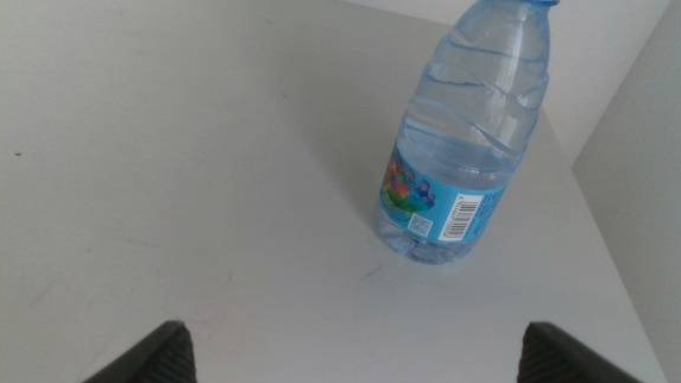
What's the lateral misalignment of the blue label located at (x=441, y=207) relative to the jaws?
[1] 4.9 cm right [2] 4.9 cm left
1
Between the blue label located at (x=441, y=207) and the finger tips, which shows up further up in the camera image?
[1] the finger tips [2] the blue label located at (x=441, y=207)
2
